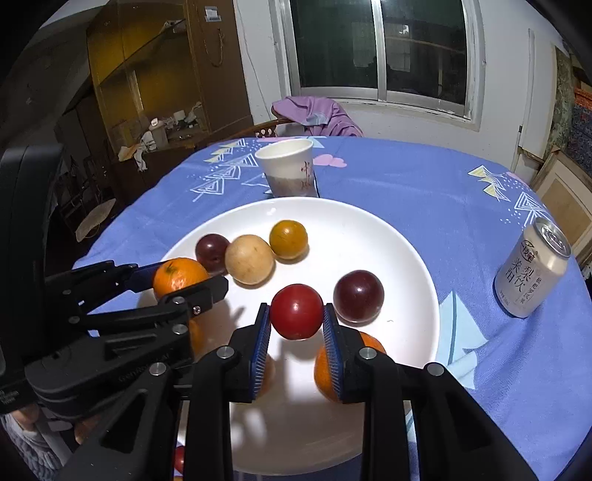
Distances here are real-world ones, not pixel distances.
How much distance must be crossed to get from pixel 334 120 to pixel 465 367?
1011 mm

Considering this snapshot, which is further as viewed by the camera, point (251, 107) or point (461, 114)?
point (251, 107)

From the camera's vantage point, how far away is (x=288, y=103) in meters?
0.941

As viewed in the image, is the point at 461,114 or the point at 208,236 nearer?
the point at 208,236

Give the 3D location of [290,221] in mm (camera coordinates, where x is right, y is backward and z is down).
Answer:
(-6, -213, -29)

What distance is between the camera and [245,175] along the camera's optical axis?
1.334 feet

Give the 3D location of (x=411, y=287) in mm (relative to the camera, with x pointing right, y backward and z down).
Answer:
(92, -166, 28)

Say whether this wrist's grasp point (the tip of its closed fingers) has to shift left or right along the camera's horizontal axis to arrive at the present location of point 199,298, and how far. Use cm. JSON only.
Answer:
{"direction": "left", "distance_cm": 5.9}

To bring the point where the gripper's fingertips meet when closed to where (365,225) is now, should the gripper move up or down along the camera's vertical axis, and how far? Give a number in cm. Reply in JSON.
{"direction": "up", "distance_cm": 6.3}

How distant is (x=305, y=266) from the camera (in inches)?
8.68

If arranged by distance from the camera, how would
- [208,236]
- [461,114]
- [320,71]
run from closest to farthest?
[208,236]
[461,114]
[320,71]

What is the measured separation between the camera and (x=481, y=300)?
17.2 cm

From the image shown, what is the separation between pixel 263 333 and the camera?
94 millimetres

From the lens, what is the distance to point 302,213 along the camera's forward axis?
0.251 m

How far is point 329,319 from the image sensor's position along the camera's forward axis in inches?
4.11

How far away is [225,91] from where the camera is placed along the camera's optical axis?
99.0cm

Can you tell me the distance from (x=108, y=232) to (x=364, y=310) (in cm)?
44.5

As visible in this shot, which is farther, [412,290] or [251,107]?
[251,107]

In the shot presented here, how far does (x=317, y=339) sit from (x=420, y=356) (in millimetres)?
79

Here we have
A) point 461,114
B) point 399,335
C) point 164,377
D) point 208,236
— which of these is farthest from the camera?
point 461,114

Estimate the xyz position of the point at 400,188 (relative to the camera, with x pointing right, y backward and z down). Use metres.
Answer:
(0.159, -0.318, -0.100)

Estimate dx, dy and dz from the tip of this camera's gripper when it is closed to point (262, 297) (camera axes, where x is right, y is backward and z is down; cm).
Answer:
(-3.2, -7.4, 0.4)

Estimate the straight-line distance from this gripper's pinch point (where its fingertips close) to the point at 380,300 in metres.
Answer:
0.064

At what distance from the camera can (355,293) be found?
6.07 inches

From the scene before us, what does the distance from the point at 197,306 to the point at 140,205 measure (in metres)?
0.390

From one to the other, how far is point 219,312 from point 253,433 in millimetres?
113

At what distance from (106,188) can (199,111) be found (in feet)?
3.460
